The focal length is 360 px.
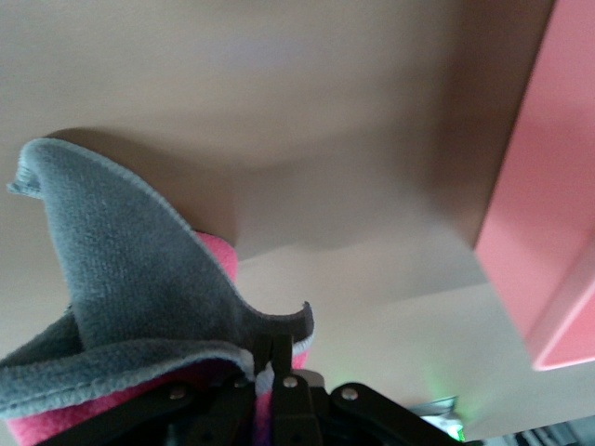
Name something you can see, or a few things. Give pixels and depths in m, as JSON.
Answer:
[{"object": "bin", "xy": [548, 177], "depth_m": 0.204}, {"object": "cloth", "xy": [122, 269], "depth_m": 0.155}]

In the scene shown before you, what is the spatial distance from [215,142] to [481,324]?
35.4cm

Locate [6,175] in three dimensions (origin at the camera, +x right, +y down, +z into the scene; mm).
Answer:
(-164, -28, 199)

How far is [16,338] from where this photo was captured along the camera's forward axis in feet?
0.943

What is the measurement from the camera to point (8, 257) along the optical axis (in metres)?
0.236

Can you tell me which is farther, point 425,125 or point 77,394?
point 425,125

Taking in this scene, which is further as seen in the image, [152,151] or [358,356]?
[358,356]

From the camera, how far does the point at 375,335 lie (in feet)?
1.237

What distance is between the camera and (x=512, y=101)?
0.221m

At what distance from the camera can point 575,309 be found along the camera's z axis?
198 mm

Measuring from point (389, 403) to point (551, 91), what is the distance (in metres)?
0.189

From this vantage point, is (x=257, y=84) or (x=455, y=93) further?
(x=455, y=93)

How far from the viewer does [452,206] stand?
0.890 feet

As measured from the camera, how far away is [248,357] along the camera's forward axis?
13.4 cm

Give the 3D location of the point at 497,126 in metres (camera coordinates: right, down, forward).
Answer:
(0.128, -0.063, 0.231)

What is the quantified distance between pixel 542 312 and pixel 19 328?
37.9 centimetres

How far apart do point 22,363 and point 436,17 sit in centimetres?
23.4

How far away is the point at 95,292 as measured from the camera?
0.148 meters
